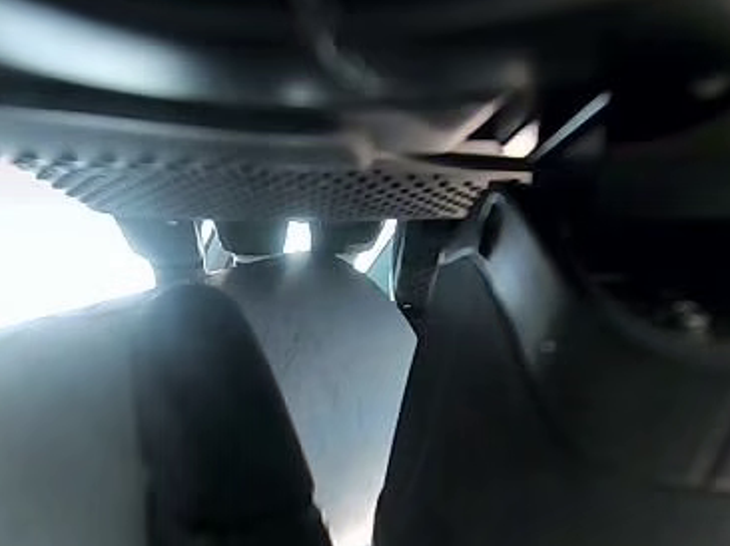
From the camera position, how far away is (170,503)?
7.3 cm

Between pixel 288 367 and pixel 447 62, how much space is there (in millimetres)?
66

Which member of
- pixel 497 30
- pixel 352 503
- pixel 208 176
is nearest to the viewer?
pixel 497 30

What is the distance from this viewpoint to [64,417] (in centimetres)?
8.2

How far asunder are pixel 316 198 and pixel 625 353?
0.044 m

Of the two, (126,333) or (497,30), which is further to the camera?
(126,333)

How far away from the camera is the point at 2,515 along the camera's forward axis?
0.246 ft

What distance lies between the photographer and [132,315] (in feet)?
0.293

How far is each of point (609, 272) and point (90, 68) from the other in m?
0.046

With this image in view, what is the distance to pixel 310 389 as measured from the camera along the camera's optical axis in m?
0.104

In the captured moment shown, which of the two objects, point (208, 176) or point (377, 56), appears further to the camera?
point (208, 176)

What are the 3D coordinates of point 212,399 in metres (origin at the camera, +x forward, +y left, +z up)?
(0.077, 0.020, -0.017)

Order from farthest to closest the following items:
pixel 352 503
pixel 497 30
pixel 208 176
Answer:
1. pixel 352 503
2. pixel 208 176
3. pixel 497 30

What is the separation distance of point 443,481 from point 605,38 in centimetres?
4.1

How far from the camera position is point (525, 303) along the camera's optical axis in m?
0.055

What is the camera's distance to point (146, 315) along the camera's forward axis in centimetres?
8.3

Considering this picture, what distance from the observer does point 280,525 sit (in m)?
0.074

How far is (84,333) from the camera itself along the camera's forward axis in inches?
3.44

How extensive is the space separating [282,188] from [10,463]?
0.055 m

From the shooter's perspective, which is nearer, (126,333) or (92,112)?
(92,112)

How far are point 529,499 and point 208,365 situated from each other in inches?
1.75

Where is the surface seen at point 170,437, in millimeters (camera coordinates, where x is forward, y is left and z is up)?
(75, 26, -22)

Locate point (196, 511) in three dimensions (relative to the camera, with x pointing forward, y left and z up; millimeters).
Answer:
(71, 21, -30)
